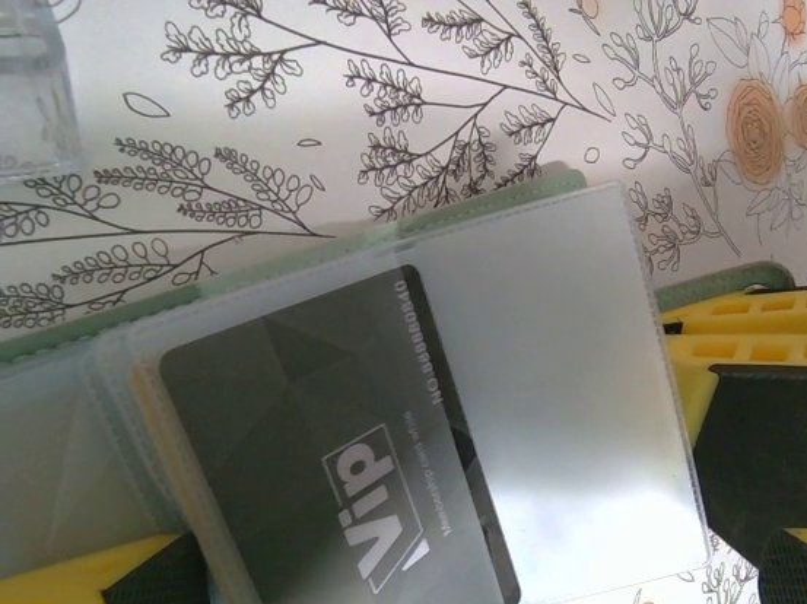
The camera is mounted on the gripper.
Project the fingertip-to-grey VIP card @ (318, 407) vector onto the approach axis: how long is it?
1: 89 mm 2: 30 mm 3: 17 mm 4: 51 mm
3
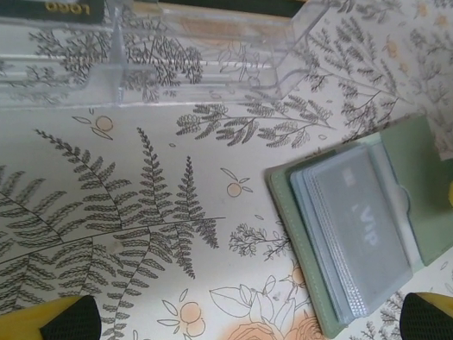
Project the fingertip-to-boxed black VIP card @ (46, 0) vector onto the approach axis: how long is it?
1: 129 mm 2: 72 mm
2
